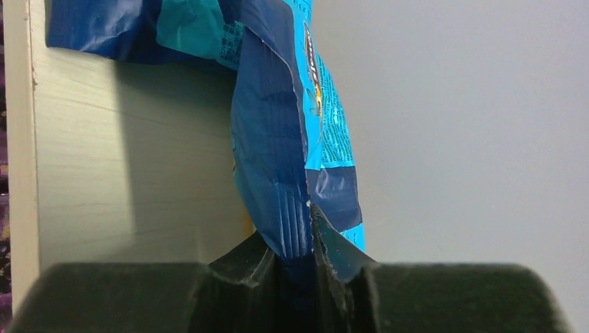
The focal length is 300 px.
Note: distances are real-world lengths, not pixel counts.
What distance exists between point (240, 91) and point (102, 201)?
65 mm

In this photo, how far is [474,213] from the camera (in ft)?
0.982

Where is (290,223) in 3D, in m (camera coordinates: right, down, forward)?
(-0.002, 0.016, 0.089)

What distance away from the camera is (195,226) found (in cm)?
15.1

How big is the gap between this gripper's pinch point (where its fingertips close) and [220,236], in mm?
50

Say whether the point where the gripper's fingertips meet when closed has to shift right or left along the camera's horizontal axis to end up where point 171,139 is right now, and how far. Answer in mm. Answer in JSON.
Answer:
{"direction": "left", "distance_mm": 59}

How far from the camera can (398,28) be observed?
340 mm

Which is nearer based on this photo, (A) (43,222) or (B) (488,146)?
(A) (43,222)

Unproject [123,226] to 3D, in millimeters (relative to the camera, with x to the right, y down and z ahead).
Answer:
(-66, 22, 114)

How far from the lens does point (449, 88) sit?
315mm

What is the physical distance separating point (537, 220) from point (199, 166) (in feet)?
1.000

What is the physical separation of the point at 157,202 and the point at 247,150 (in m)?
0.062

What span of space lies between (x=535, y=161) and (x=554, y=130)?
33 millimetres

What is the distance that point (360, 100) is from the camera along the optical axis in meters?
0.353

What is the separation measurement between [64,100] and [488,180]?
334 millimetres

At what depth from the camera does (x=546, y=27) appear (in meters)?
0.286

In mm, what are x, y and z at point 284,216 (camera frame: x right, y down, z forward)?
(-4, 14, 90)

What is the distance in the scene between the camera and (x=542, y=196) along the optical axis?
0.910 ft

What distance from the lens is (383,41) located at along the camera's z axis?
34.6 centimetres

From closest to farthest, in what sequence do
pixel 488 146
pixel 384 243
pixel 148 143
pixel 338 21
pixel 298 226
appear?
pixel 298 226, pixel 148 143, pixel 488 146, pixel 384 243, pixel 338 21

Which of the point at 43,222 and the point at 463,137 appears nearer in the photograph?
the point at 43,222

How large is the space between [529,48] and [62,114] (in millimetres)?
373

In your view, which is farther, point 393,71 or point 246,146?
point 393,71

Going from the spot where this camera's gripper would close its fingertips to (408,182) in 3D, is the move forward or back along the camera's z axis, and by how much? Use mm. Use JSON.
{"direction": "forward", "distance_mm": 178}

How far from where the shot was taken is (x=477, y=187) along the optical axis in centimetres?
29.9

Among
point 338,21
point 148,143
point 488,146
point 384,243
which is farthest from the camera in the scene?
point 338,21

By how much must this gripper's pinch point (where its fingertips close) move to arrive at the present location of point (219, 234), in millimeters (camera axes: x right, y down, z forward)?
(-42, 18, 18)
